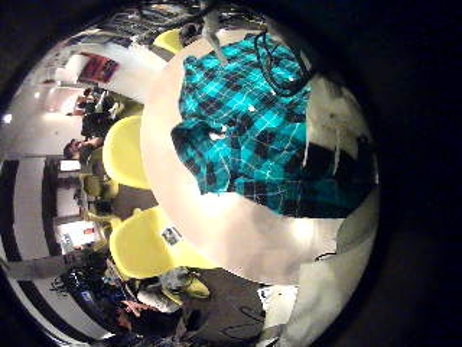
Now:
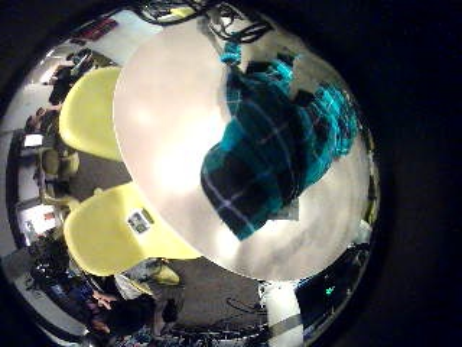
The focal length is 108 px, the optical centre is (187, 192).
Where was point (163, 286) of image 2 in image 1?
[193, 299]
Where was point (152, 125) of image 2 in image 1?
[166, 174]
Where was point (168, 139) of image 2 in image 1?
[175, 183]
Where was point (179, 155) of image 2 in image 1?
[182, 191]
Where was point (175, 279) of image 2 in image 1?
[205, 293]
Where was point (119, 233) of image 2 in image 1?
[154, 244]
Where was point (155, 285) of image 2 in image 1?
[185, 297]
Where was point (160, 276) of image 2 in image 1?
[191, 289]
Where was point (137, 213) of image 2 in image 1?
[170, 228]
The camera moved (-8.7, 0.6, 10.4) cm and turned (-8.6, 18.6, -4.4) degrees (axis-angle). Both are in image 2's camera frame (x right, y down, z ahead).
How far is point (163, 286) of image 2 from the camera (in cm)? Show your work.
Same point in image 1: (193, 299)
Lens distortion: too large to triangulate
Estimated depth ≈ 116.1 cm
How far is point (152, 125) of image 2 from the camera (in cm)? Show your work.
Same point in image 1: (166, 174)
Lens distortion: too large to triangulate
Estimated depth ≈ 14.9 cm
